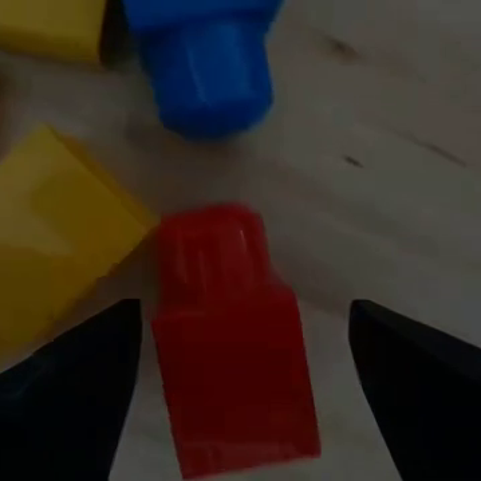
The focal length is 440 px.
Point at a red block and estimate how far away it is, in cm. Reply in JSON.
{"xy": [225, 324], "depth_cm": 8.7}
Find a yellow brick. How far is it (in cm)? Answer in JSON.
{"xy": [50, 27], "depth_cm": 9.9}
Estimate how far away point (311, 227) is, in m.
0.123
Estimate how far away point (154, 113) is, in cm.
11.8
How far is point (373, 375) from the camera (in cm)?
9.3
